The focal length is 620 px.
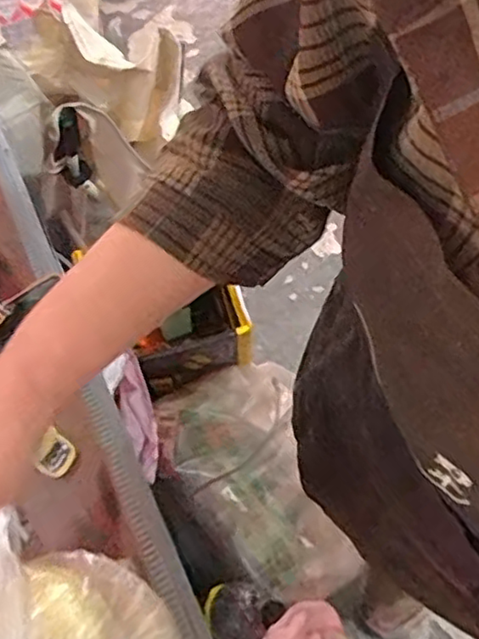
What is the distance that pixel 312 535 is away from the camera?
36.63 inches

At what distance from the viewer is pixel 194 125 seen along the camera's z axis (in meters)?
0.348

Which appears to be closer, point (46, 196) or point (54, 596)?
point (54, 596)

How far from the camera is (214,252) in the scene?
35.6 cm

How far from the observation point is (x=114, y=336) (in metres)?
0.342

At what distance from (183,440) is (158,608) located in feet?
1.856

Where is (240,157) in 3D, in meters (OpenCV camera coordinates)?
(0.001, -0.091, 0.340)

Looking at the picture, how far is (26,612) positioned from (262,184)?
24.1 centimetres

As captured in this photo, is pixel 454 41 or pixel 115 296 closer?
pixel 454 41

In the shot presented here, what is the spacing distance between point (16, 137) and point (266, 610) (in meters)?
0.732

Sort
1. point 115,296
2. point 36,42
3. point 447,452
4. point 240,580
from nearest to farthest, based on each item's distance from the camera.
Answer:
point 447,452 < point 115,296 < point 240,580 < point 36,42

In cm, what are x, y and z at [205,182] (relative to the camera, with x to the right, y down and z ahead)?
(-1.9, -7.8, 34.3)

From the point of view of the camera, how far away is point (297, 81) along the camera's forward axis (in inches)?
10.50

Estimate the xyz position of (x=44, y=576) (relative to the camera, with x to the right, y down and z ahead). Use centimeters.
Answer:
(-10.0, 12.6, 35.0)

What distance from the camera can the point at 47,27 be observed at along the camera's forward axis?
1.062m

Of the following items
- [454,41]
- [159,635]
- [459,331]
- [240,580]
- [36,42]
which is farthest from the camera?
[36,42]

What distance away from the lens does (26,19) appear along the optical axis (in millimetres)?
1067

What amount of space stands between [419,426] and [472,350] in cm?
7.2

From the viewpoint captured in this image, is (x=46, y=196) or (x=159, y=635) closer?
(x=159, y=635)

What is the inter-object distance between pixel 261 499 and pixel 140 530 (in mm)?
470

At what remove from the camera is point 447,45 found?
16.8 cm

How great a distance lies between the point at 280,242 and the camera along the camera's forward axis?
37.9 centimetres

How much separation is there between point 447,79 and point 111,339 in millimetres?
227
